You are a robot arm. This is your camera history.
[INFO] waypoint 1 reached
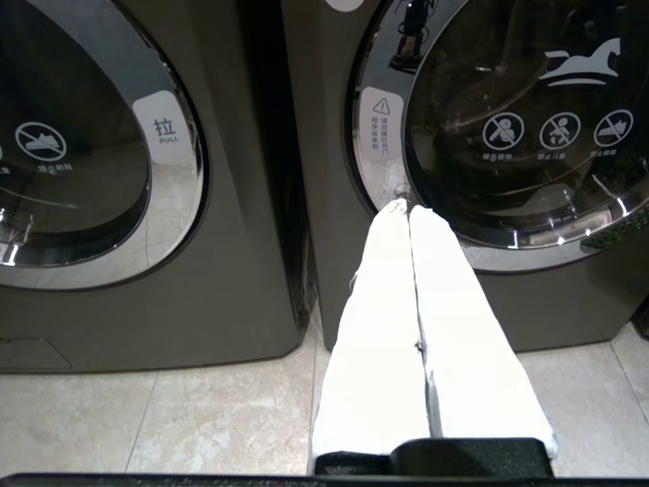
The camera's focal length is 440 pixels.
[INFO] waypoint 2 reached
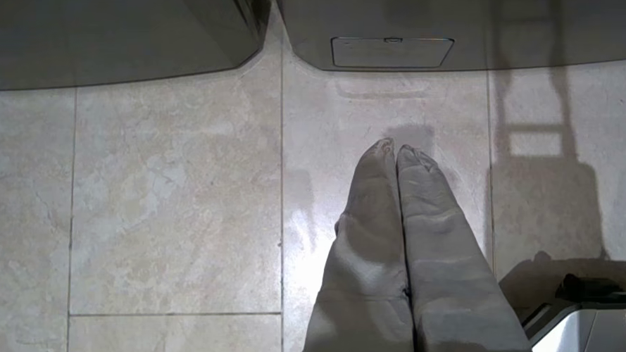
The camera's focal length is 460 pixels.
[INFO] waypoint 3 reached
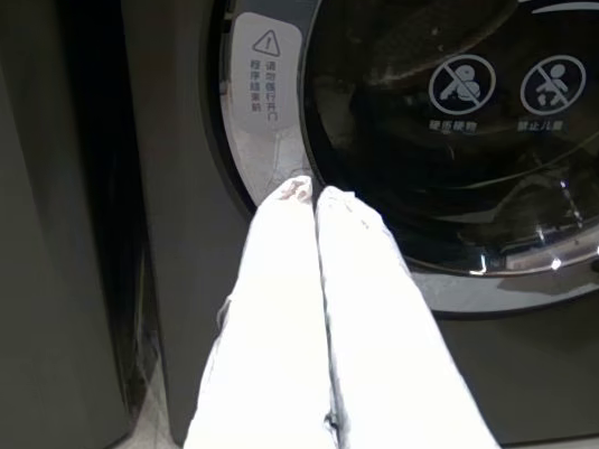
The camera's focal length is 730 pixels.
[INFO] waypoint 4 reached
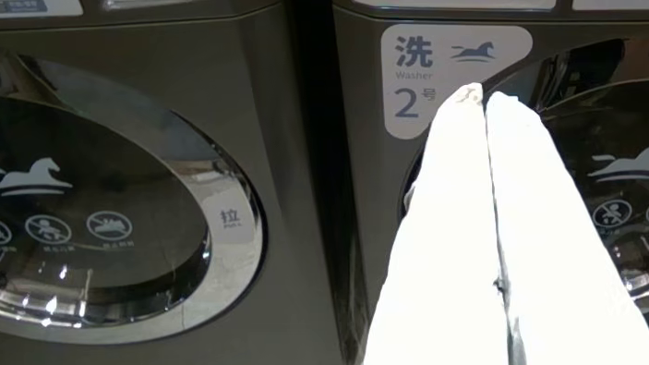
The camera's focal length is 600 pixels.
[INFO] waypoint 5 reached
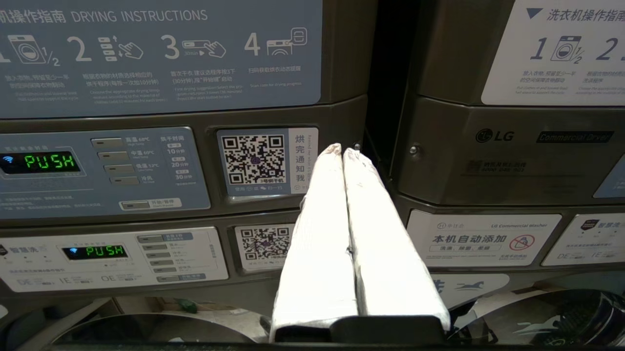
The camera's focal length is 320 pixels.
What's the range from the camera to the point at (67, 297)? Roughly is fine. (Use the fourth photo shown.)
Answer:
95 centimetres
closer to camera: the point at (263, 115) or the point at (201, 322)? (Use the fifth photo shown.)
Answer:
The point at (263, 115)
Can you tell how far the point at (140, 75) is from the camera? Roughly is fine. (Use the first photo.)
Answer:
52 centimetres
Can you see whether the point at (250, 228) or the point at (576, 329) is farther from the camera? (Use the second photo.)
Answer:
The point at (250, 228)
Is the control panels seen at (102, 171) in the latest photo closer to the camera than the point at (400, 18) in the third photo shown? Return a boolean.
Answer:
True
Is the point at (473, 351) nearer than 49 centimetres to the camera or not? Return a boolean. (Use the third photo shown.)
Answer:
False
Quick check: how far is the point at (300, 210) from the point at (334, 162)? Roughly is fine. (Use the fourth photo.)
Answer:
8 centimetres
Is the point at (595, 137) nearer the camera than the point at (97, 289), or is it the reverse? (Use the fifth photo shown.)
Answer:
The point at (595, 137)
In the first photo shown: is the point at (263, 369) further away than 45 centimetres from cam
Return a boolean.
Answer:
True
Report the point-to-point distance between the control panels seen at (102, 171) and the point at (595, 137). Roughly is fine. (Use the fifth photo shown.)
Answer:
50 centimetres
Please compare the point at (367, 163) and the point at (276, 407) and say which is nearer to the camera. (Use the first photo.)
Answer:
The point at (367, 163)
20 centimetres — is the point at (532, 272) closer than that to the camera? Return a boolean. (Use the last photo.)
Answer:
False
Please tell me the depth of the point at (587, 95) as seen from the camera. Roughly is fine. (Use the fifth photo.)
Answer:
30 centimetres
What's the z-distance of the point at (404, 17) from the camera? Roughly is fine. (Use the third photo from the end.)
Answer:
57 centimetres
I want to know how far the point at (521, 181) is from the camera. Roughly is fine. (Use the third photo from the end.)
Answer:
69 centimetres
